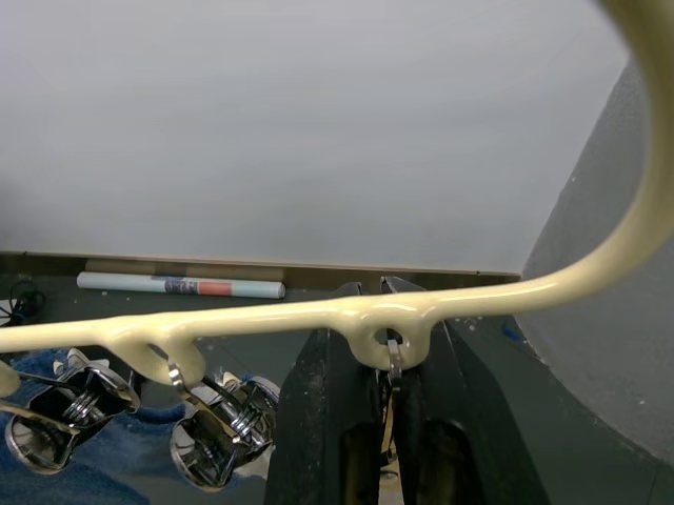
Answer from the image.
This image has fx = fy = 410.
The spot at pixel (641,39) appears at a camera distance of 7 centimeters.
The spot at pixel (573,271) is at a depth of 7 centimeters.
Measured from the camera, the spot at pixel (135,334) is 7 centimeters away.
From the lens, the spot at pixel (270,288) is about 107 centimeters away.
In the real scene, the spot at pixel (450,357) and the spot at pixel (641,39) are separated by 6 centimeters, point to point.
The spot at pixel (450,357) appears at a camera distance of 7 centimeters.
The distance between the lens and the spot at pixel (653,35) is 7 centimeters.
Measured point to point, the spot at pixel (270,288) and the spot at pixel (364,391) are 103 centimeters apart.
